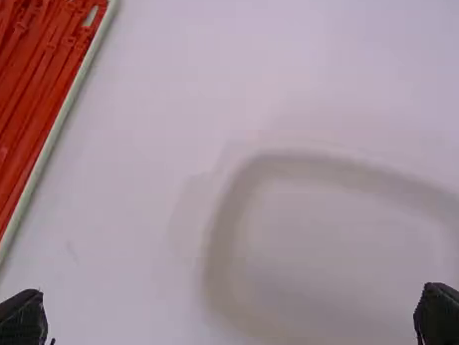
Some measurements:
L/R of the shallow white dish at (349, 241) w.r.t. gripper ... right
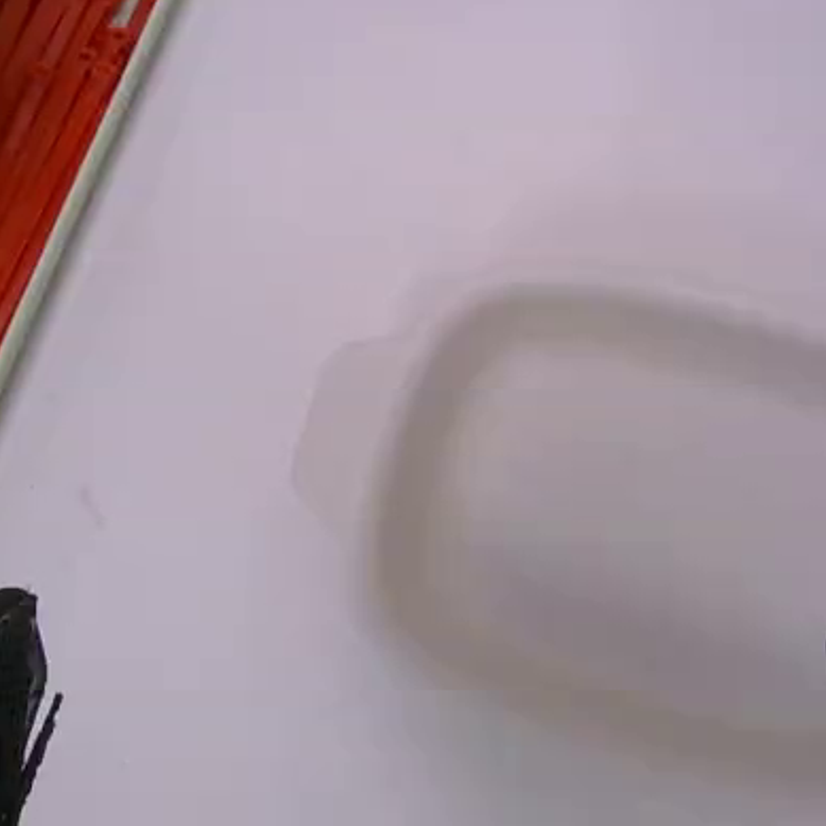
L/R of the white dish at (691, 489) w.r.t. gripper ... right
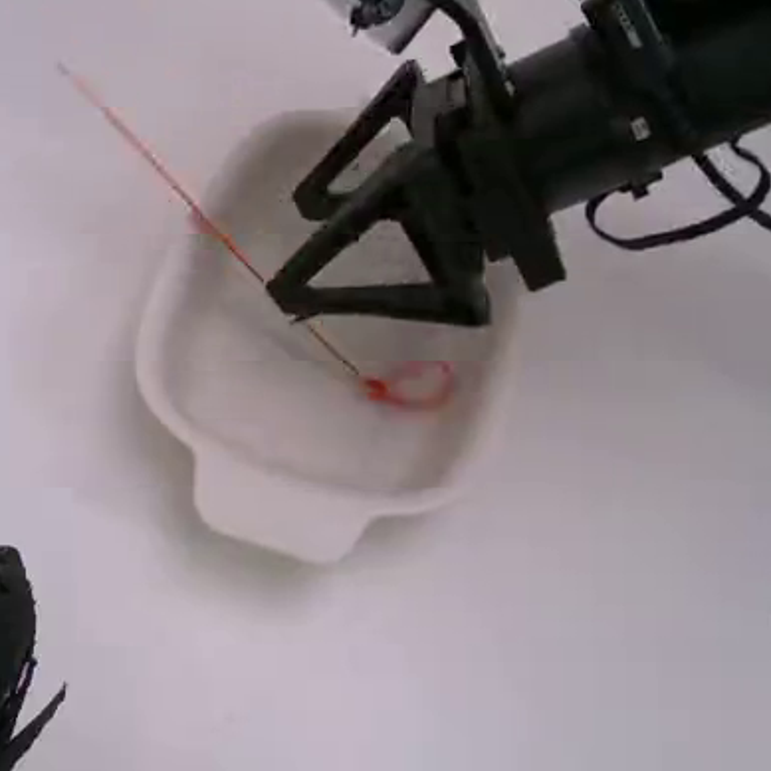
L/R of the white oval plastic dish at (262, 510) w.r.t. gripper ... left
